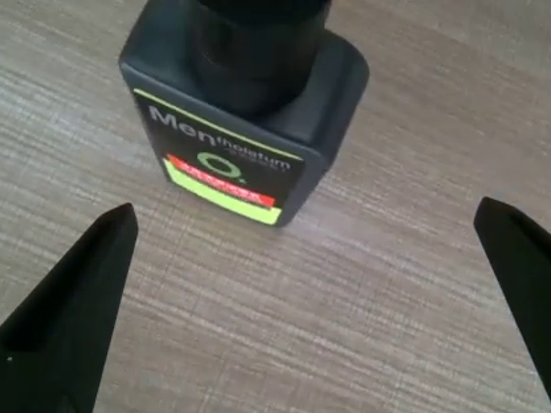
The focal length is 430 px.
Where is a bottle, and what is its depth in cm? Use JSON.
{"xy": [247, 80], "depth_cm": 10.5}
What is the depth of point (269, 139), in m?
0.124
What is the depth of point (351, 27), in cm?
23.7
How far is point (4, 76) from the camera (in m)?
0.208
